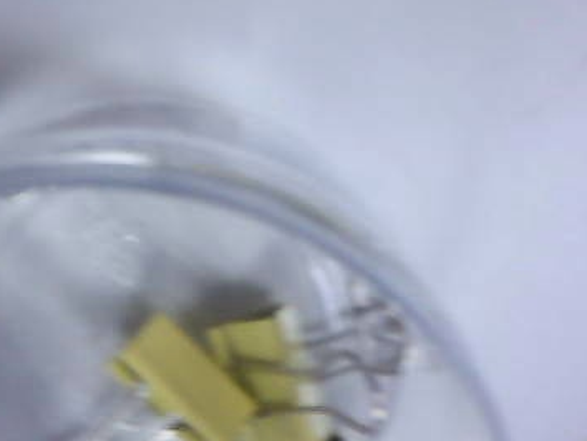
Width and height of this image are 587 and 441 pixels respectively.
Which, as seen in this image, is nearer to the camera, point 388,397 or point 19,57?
point 19,57

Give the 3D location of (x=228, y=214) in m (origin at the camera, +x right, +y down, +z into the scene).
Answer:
(-0.013, -0.001, 0.144)

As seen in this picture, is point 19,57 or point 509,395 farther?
point 509,395

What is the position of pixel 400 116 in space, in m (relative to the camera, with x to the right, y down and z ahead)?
(0.020, -0.019, 0.142)

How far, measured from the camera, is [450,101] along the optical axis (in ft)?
0.47

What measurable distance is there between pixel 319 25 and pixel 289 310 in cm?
5.5

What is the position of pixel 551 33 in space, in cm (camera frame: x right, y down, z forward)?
(4.7, -3.4, 14.0)

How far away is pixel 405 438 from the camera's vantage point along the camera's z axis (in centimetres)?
15.9

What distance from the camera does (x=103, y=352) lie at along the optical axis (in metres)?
0.15

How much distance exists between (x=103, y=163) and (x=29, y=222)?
0.02 meters

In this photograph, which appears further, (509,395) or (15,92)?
(509,395)

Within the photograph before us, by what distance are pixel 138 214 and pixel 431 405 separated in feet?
0.23

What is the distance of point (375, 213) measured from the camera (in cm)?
14.6

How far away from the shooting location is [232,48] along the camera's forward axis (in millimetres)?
137

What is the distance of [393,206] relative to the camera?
146 mm

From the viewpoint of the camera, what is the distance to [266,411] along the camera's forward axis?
0.15 metres

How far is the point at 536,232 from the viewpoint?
0.491 feet

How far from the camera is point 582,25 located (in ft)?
0.46

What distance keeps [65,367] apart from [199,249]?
0.04 meters

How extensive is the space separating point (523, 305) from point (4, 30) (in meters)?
0.11

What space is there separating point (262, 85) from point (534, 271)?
64 millimetres
